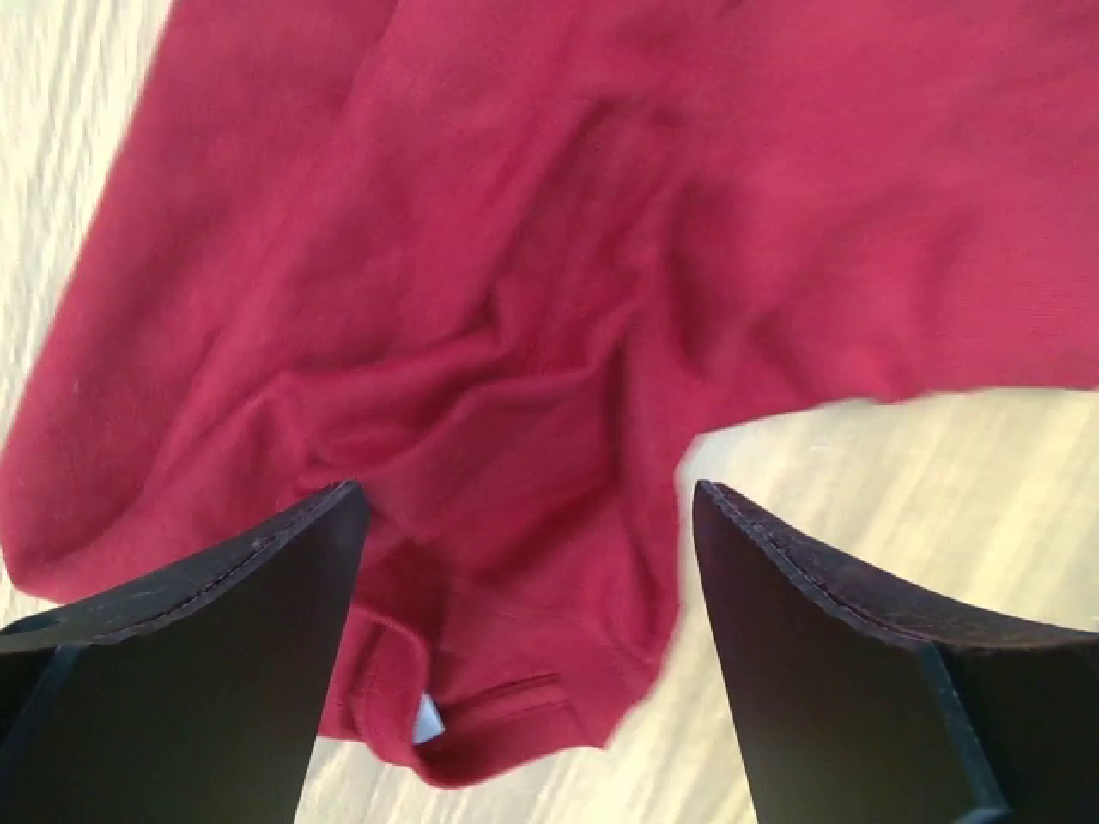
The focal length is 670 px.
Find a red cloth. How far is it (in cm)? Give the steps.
Position in the image: (459, 256)
Endpoints: (26, 392), (924, 392)
Apparent size = 924 − 26 = 898 px
Actual size ≈ 26.1 cm
Depth = focal length × actual size / apparent size = 670 × 26.1 / 898 = 19.5 cm
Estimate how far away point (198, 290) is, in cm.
18.1
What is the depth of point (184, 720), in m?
0.08
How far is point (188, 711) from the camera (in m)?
0.08
